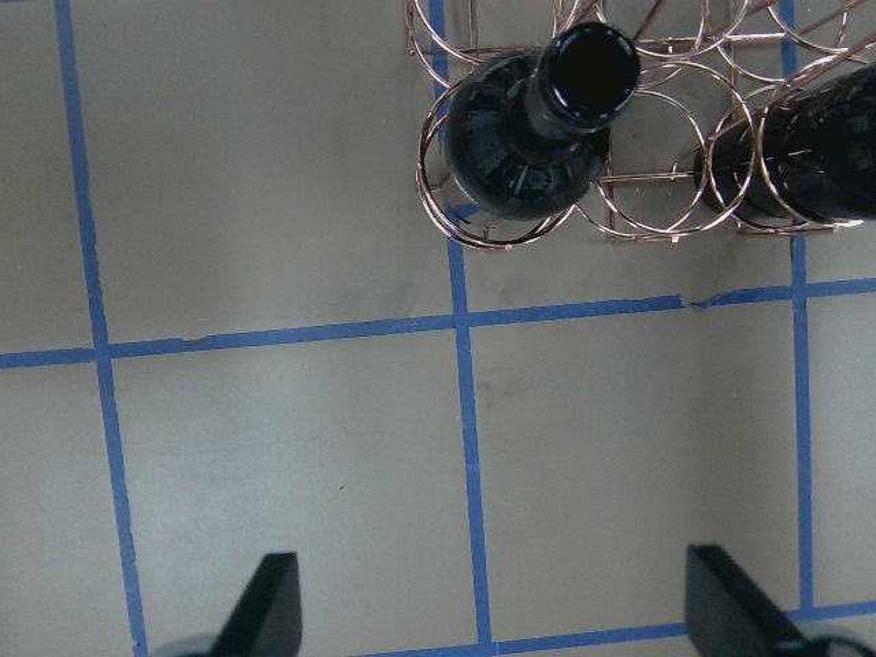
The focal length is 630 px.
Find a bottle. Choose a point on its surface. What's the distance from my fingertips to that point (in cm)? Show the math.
Where the fingertips would meet: pixel (488, 562), depth ≈ 16.0 cm
Bottle: pixel (530, 115), depth ≈ 20.8 cm
Ahead = object depth - fingertip depth = 20.8 - 16.0 = 4.8 cm
Right of the fingertips ≈ 1.7 cm
Down from the fingertips ≈ -12.9 cm
Distance = √(ahead² + right² + down²) = √(4.8² + 1.7² + (-12.9)²) = 13.9 cm
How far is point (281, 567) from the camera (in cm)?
13.5
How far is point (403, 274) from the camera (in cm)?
43.1
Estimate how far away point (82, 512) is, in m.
0.437
